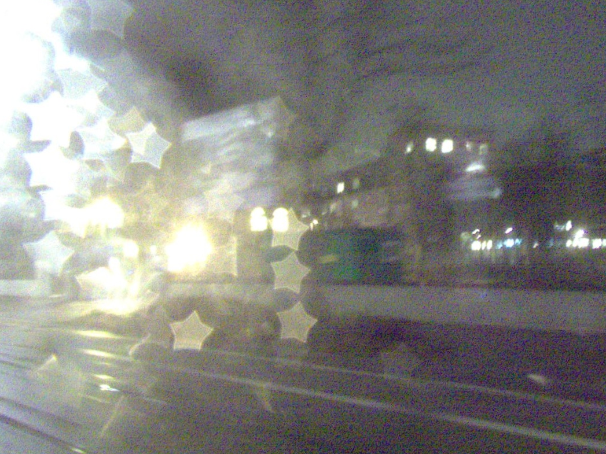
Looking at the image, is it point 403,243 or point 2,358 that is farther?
point 403,243

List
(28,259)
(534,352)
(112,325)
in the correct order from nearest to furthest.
(534,352)
(112,325)
(28,259)

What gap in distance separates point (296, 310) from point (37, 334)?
706 centimetres

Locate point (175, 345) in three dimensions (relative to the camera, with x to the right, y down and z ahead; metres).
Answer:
(-2.81, 2.55, 12.72)

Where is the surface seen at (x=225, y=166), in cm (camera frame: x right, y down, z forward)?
(-273, -206, 2061)

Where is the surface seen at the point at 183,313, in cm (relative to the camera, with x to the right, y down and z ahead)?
(-285, 200, 1374)

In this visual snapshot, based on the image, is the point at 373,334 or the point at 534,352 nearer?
the point at 534,352

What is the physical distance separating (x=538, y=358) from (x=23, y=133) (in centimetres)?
7735

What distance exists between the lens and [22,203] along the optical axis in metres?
48.4

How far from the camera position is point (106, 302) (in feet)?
89.2

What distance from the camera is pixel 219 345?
1208cm

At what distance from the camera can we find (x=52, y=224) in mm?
42632

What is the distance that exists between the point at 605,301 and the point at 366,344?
17.3 ft

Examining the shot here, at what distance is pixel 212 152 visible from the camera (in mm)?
21166

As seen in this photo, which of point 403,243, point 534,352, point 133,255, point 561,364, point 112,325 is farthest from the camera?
point 133,255

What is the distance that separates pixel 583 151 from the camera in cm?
1691

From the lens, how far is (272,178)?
19004 millimetres

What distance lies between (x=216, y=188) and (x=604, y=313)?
13.6 meters

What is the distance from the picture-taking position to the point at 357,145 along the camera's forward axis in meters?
11.3

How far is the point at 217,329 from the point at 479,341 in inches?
217

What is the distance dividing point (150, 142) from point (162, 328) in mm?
27953

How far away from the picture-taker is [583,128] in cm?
1702

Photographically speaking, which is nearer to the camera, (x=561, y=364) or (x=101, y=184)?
(x=561, y=364)
